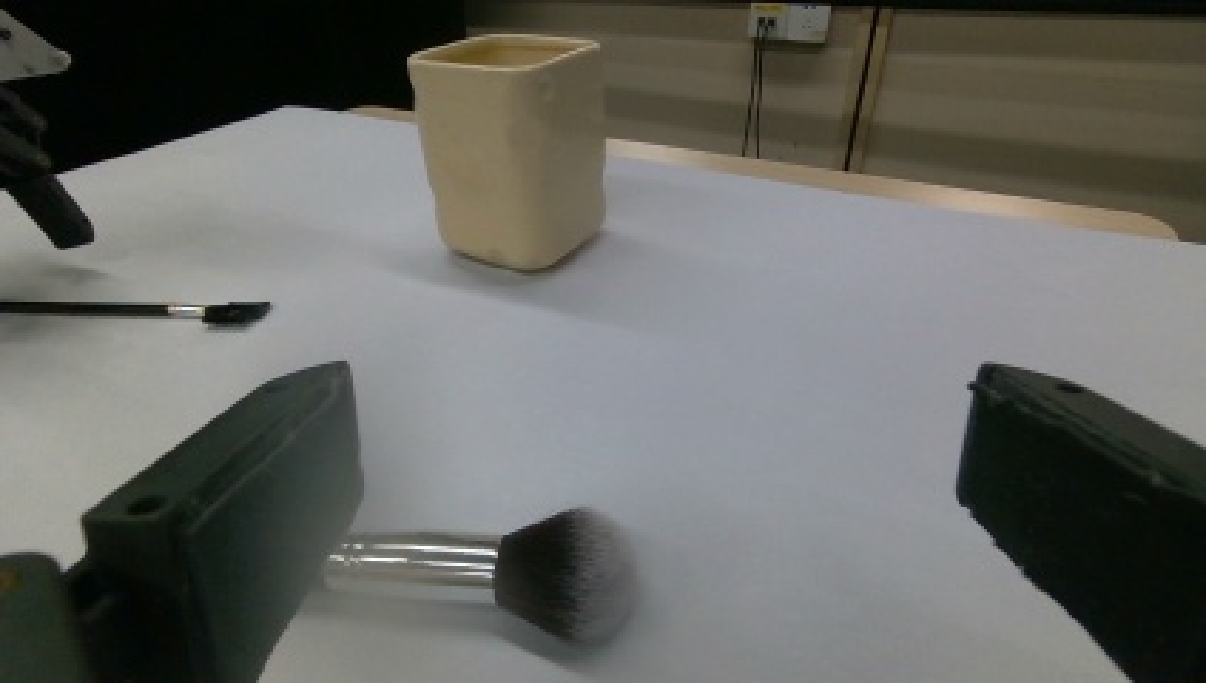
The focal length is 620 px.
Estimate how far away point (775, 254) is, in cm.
35.5
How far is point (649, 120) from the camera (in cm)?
161.5
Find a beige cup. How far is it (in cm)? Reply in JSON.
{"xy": [507, 89], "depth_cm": 28.2}
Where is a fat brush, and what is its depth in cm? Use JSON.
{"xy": [556, 570], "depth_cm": 16.4}
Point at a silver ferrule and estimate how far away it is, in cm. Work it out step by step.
Location: (416, 559)
Endpoints: (410, 582), (413, 534)
Size in pixels = sqrt((413 - 410)^2 + (582 - 534)^2) = 48 px
Physical size ≈ 1.3 cm
Distance from the camera = focal length * physical size / size in pixels = 620 * 1.3 / 48 = 16.8 cm
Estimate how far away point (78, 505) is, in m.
0.216
